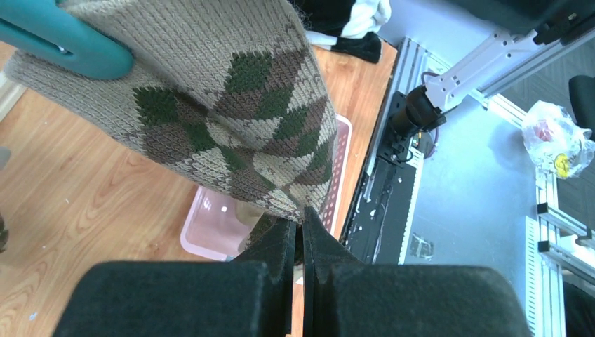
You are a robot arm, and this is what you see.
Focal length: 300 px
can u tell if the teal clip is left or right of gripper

left

